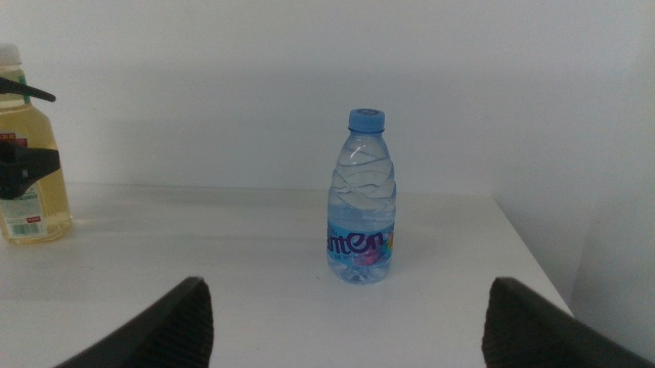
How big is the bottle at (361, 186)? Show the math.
Actual size ≈ 16.9 cm
Endpoints: (359, 283), (364, 109)
Size in the image = √((364 - 359)² + (283 - 109)²) = 174 px
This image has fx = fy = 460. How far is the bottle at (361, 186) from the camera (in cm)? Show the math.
Depth = focal length × actual size / size in the image = 460 × 16.9 / 174 = 44.7 cm
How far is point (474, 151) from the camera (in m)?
0.650
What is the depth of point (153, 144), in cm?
66.4
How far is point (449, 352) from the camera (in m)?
0.376
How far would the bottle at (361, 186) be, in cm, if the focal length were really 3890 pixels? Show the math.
Depth = focal length × actual size / size in the image = 3890 × 16.9 / 174 = 377.8 cm
